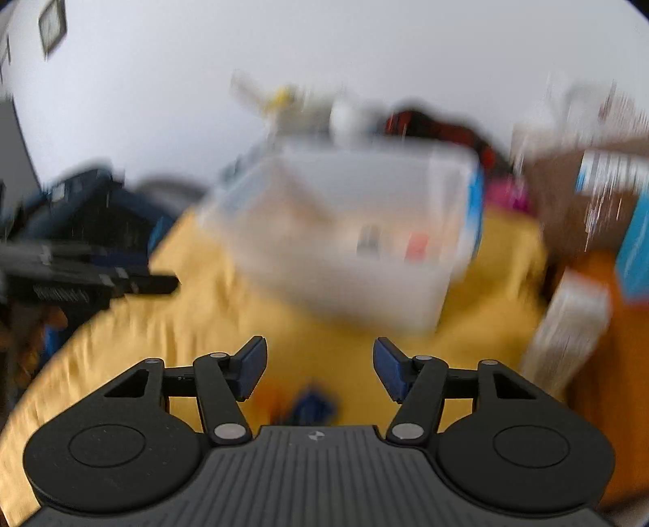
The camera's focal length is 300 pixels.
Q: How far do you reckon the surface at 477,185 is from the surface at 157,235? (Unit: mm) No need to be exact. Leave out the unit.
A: 866
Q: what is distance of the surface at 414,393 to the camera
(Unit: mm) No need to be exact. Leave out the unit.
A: 71
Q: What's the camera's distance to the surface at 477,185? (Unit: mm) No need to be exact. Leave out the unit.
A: 245
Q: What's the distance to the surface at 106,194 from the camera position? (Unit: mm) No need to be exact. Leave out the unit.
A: 597
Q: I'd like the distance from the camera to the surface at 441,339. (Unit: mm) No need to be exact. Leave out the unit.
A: 298
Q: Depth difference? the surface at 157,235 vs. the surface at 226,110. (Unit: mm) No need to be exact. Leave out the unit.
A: 127
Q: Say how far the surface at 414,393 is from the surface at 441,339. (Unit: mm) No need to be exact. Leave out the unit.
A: 254
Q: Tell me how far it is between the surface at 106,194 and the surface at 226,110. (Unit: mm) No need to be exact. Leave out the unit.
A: 383
